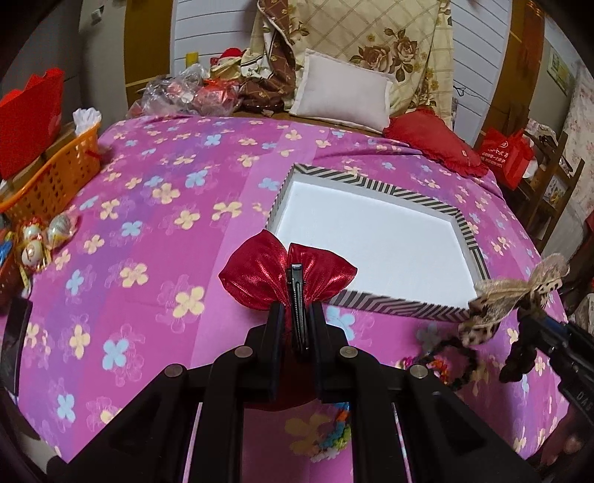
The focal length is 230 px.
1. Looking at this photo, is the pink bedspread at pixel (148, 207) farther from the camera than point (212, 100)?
Nope.
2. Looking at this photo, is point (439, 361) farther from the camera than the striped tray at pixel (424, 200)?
Nope.
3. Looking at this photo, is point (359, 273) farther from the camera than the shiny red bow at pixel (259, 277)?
Yep.
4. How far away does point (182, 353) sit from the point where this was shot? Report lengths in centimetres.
~18.1cm.
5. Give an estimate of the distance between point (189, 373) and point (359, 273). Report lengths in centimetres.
~23.4cm.
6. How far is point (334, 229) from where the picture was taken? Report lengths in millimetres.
~314mm.
